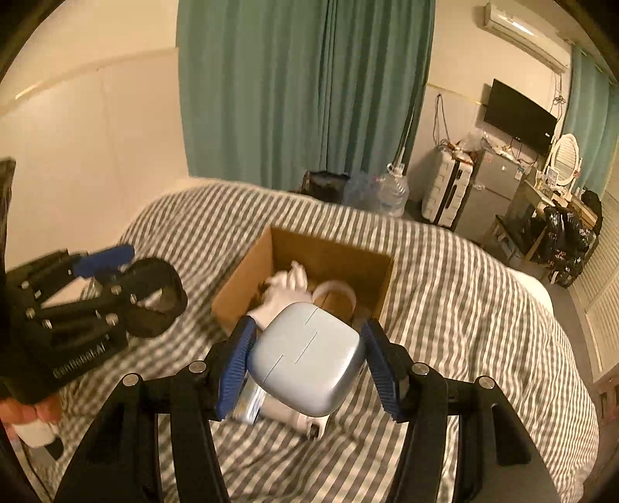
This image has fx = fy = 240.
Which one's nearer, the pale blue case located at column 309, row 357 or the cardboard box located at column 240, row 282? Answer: Looks like the pale blue case.
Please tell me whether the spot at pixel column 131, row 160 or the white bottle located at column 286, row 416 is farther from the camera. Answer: Looks like the spot at pixel column 131, row 160.
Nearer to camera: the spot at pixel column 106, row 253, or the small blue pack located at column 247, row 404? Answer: The spot at pixel column 106, row 253 is the nearer one.
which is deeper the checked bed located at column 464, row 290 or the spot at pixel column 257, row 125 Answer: That's the spot at pixel column 257, row 125.
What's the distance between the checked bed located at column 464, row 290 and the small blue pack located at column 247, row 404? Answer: 40.8 cm or so.
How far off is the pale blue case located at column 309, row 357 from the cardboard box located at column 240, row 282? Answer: ~29.4 cm
